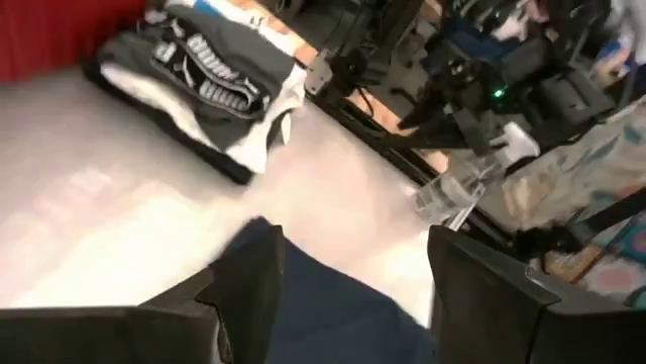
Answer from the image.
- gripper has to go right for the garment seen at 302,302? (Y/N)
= N
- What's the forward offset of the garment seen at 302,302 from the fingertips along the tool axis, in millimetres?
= 286
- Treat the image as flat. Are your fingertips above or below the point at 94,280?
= above
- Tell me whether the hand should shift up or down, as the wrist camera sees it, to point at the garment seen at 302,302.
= down
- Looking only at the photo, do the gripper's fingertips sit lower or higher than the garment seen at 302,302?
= higher
